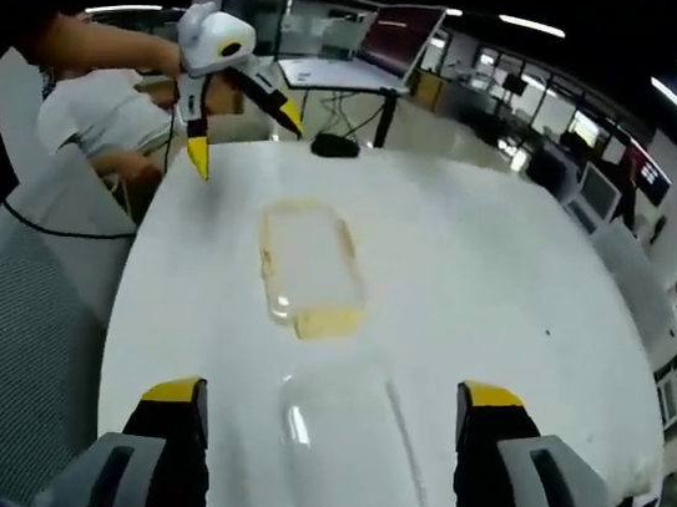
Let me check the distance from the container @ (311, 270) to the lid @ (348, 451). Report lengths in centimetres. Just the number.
19.7

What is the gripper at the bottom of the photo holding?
Nothing; its jaws are open.

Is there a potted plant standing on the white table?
No, there is no potted plant on the table.

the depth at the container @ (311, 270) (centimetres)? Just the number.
30.2

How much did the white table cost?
The photo doesn't show what the table cost, so I can't tell.

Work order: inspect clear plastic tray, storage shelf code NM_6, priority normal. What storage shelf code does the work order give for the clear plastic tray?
The storage shelf code is NM_6.

